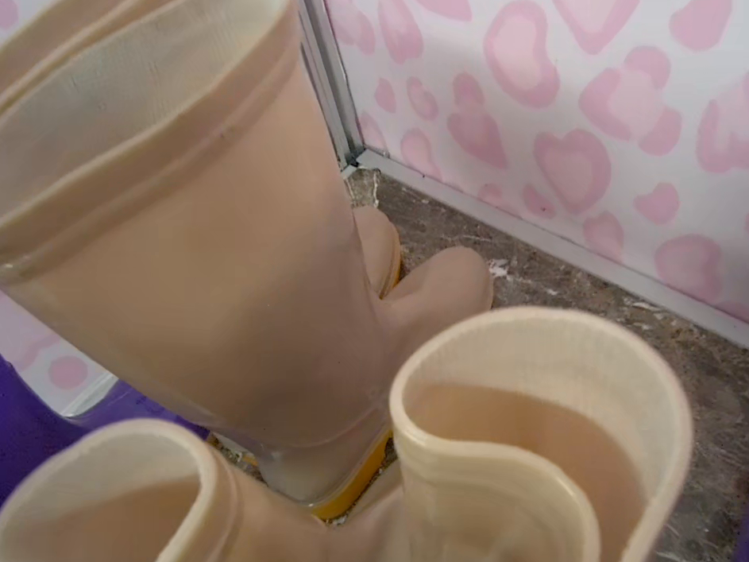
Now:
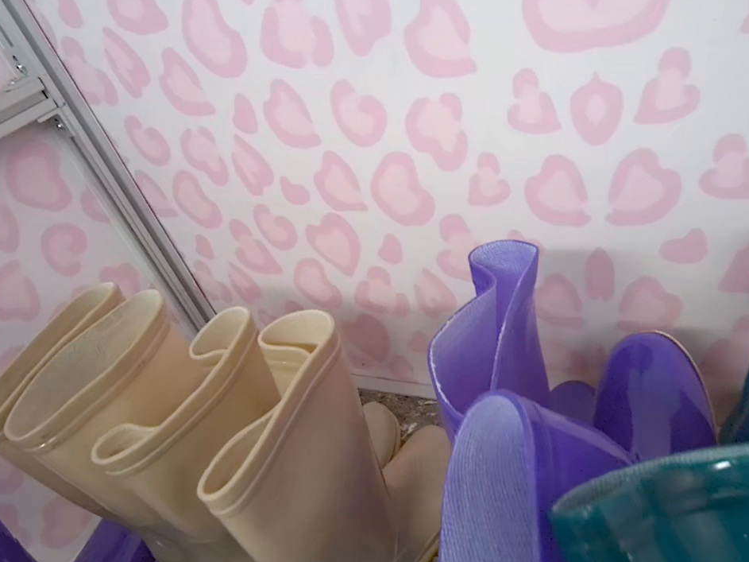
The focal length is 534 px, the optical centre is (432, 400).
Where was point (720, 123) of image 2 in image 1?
out of view
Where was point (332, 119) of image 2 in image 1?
out of view
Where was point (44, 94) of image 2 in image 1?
out of view
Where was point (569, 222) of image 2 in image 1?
out of view
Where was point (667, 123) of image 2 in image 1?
out of view
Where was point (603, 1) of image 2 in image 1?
out of view
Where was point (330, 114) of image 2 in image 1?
out of view
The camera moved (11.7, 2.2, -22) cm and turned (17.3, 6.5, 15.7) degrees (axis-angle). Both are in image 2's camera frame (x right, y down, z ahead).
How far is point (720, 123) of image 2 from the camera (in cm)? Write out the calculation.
Same point in image 1: out of view, so can't triangulate
Depth: about 39.1 cm
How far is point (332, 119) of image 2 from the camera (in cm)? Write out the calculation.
Same point in image 1: out of view, so can't triangulate
Depth: about 51.9 cm
